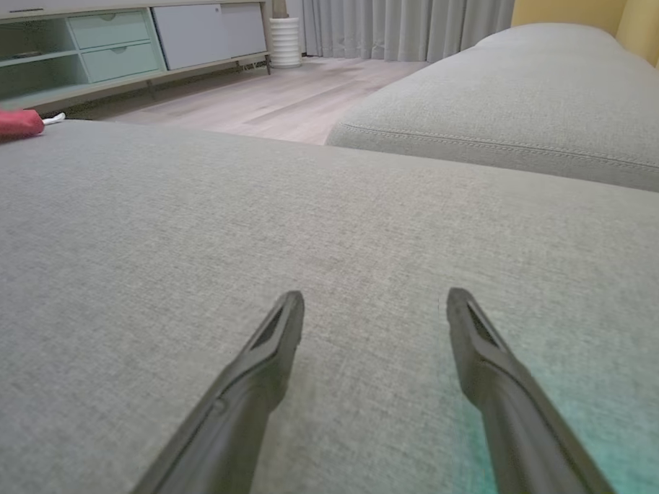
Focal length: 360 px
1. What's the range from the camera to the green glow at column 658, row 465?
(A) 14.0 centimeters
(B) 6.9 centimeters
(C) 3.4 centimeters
B
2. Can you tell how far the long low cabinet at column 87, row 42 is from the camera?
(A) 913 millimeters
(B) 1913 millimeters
B
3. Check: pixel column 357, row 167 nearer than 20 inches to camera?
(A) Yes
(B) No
A
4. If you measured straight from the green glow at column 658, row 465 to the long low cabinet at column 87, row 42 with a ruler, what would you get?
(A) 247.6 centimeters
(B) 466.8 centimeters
A
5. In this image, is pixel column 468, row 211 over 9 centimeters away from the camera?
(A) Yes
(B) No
A
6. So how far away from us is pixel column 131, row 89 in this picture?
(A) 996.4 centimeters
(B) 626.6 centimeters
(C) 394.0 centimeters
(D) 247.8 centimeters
D
